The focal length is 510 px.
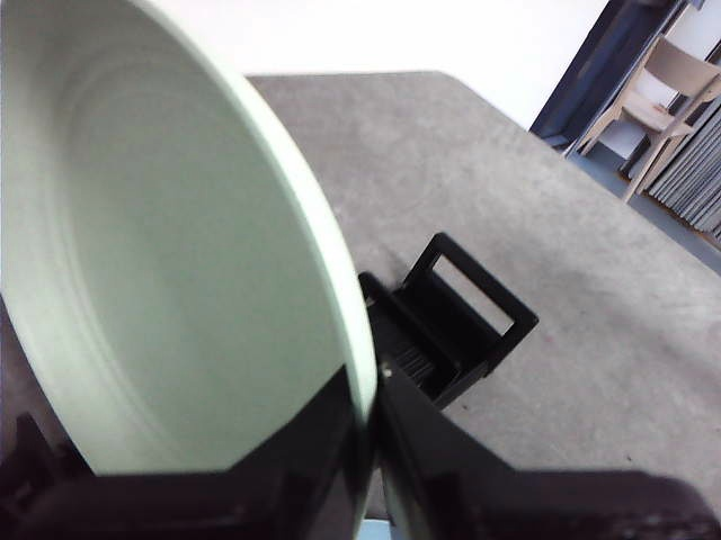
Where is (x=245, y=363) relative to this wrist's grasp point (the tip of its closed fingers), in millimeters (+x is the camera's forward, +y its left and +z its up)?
(42, 41, 0)

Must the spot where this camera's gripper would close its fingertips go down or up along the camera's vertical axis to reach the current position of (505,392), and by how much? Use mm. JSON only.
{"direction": "down", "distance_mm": 82}

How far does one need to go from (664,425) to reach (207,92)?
55.7 centimetres

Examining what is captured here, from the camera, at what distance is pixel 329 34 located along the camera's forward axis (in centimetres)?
77.6

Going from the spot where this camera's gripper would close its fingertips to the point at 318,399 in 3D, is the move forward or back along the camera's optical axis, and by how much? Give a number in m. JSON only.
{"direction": "back", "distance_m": 0.018}

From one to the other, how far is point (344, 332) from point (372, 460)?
1.30 inches

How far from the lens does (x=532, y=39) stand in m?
1.243

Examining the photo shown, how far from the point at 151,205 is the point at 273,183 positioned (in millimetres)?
63

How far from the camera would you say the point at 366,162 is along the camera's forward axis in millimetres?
674

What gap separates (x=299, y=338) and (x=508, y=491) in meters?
0.094

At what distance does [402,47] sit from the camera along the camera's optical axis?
92.0 cm

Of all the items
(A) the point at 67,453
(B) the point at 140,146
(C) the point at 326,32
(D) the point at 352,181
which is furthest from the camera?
(C) the point at 326,32

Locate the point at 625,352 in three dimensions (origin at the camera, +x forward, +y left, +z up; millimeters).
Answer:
(586, -292, -93)

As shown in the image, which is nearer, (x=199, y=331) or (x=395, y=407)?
(x=395, y=407)

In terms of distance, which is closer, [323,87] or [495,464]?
[495,464]

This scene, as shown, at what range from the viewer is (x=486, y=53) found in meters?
1.132

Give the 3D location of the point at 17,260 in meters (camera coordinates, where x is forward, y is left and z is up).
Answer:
(0.199, 0.136, 0.004)

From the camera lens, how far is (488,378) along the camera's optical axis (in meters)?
0.476

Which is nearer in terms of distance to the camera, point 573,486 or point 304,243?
point 573,486

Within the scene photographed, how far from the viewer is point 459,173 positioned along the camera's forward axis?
29.57 inches

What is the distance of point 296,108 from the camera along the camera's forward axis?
70.8 cm

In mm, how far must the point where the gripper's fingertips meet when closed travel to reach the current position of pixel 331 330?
19

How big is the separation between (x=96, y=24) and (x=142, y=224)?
2.48 inches

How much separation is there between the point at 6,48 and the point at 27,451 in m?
0.190

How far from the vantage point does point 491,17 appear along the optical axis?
104.8cm

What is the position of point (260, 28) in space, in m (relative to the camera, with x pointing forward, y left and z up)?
(0.687, 0.145, 0.324)

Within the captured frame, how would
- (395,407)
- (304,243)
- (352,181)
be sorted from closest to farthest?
(395,407) < (304,243) < (352,181)
